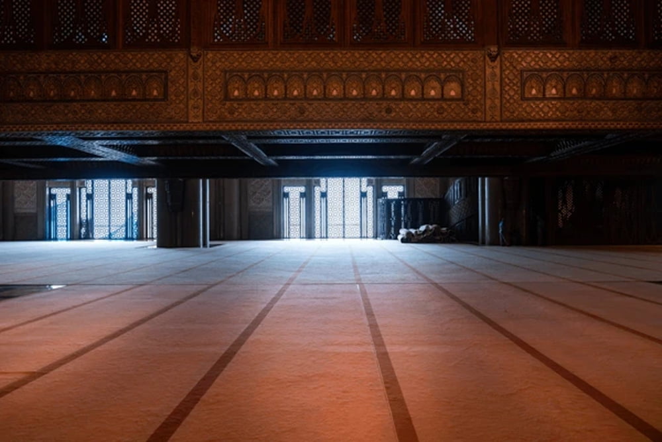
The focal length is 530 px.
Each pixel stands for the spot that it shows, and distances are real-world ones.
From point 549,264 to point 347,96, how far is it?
4.23 m

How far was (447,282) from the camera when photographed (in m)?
5.02

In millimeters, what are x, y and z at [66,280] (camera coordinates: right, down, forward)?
(-2748, 619, 5500)

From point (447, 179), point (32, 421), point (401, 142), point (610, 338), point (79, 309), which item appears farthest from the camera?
point (447, 179)

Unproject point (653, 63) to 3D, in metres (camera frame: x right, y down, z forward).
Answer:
(2.68, -1.30, 4.40)

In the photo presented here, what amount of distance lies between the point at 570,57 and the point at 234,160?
5691 millimetres

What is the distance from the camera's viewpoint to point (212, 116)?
4.45 metres

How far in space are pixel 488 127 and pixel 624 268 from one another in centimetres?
339

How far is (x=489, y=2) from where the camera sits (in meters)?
4.40

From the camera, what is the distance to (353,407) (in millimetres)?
1635

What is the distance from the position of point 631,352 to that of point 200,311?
2.47m

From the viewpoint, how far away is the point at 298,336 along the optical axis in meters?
2.68

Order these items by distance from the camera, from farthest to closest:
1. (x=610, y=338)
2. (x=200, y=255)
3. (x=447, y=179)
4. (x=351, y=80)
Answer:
(x=447, y=179), (x=200, y=255), (x=351, y=80), (x=610, y=338)

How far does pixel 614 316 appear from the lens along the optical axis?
3.17 meters

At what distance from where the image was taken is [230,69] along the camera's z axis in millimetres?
4414

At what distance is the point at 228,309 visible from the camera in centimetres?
354

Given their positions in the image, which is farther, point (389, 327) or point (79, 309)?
point (79, 309)

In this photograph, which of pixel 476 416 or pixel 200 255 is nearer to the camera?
pixel 476 416

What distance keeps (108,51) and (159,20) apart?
50 cm

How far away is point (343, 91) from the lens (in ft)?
14.4

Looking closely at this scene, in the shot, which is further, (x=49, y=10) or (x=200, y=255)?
(x=200, y=255)

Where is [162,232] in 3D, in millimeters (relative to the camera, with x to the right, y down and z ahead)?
(-4192, 296, 13172)

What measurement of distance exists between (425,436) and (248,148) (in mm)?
5284
